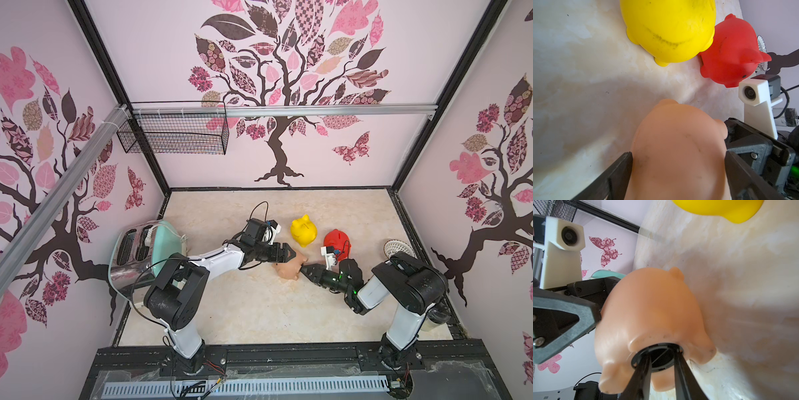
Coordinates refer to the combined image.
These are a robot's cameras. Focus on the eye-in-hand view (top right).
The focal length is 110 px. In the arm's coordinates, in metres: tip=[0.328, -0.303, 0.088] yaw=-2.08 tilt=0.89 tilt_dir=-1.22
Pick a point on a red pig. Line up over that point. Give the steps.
Red pig: pixel (729, 51)
Spot straight below the gripper: (677, 159)
Gap right in the picture ≈ 0.113 m
Gap up in the picture ≈ 0.132 m
Picture right, in the arm's axes = (cos(yaw), sin(yaw)) = (cos(-2.08), sin(-2.08)) = (-0.487, -0.873)
Picture up, in the arm's axes = (-sin(yaw), cos(yaw)) = (0.873, -0.487)
Move = gap right × picture right + gap up × picture up = 0.113 × (-0.487, -0.873) + 0.132 × (0.873, -0.487) = (0.060, -0.163) m
Goal = tip + move = (0.328, -0.303) + (0.060, -0.163) = (0.388, -0.466) m
Distance to move = √(0.060² + (-0.163)²) = 0.174 m
Lined up to begin with (within 0.02 m)? 0.174 ≥ 0.02, so no
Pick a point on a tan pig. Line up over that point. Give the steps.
Tan pig: pixel (677, 138)
Spot straight below the gripper: (677, 159)
Gap right in the picture ≈ -0.005 m
Gap up in the picture ≈ 0.017 m
Picture right, in the arm's axes = (cos(yaw), sin(yaw)) = (cos(-2.08), sin(-2.08)) = (-0.487, -0.873)
Picture up, in the arm's axes = (-sin(yaw), cos(yaw)) = (0.873, -0.487)
Move = gap right × picture right + gap up × picture up = -0.005 × (-0.487, -0.873) + 0.017 × (0.873, -0.487) = (0.017, -0.004) m
Goal = tip + move = (0.328, -0.303) + (0.017, -0.004) = (0.345, -0.307) m
Distance to move = √(0.017² + (-0.004)²) = 0.017 m
Lined up to begin with (within 0.02 m)? 0.017 < 0.02, so yes
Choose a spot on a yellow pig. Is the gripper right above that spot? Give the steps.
Yellow pig: pixel (668, 29)
Spot straight below the gripper: (677, 159)
Gap right in the picture ≈ -0.010 m
Gap up in the picture ≈ 0.111 m
Picture right, in the arm's axes = (cos(yaw), sin(yaw)) = (cos(-2.08), sin(-2.08)) = (-0.487, -0.873)
Picture up, in the arm's axes = (-sin(yaw), cos(yaw)) = (0.873, -0.487)
Move = gap right × picture right + gap up × picture up = -0.010 × (-0.487, -0.873) + 0.111 × (0.873, -0.487) = (0.102, -0.045) m
Goal = tip + move = (0.328, -0.303) + (0.102, -0.045) = (0.430, -0.348) m
Distance to move = √(0.102² + (-0.045)²) = 0.111 m
Lined up (within 0.02 m)? 0.111 ≥ 0.02, so no
